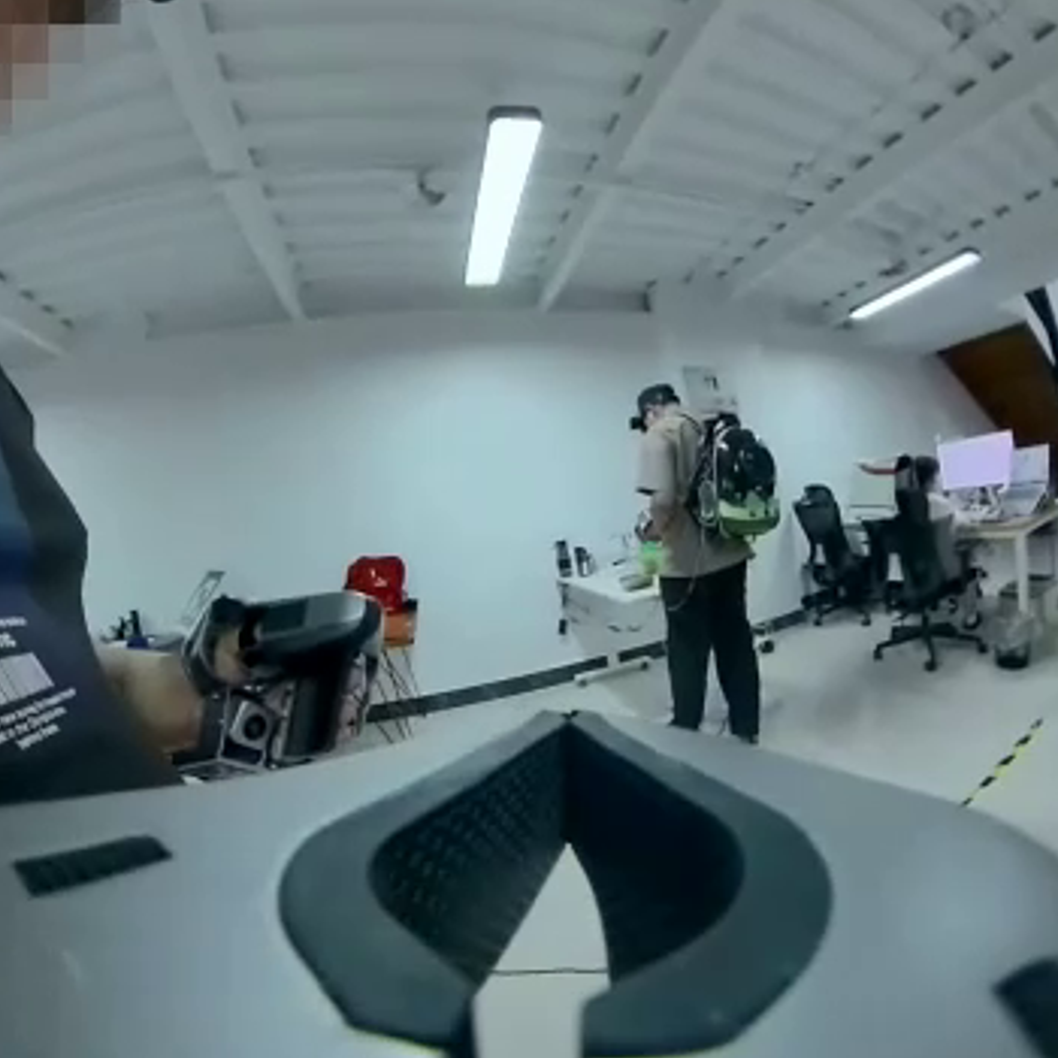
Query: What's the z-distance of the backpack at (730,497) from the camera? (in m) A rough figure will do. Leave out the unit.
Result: 1.7
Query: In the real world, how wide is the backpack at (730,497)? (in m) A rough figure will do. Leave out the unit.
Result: 0.3
